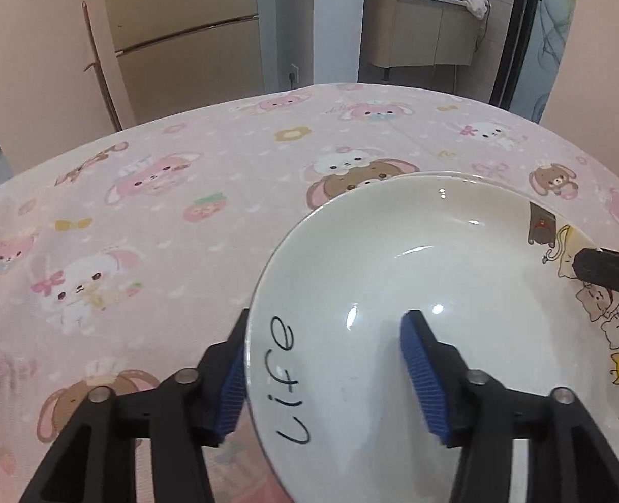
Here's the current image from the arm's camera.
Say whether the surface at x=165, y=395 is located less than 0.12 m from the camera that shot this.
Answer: yes
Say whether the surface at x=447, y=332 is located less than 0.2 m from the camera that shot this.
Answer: yes
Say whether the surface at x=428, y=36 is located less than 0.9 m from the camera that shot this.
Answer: no
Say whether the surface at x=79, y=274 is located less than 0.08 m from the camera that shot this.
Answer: no
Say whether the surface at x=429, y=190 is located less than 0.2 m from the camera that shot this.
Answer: yes
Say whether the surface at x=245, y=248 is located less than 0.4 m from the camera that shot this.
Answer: yes
